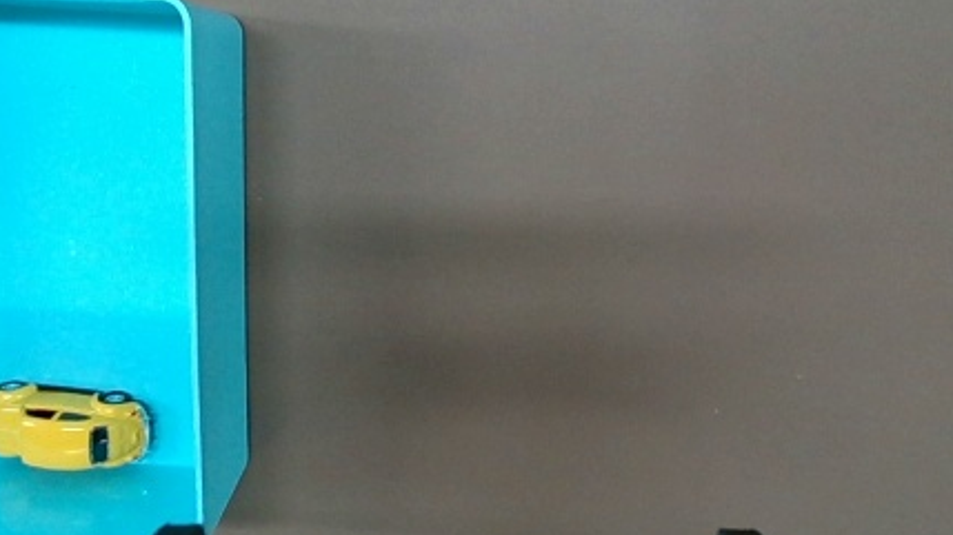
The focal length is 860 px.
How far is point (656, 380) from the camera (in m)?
0.56
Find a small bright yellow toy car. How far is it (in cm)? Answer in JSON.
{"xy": [61, 429], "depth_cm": 53.3}
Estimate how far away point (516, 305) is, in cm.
54.9
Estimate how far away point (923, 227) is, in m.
0.53
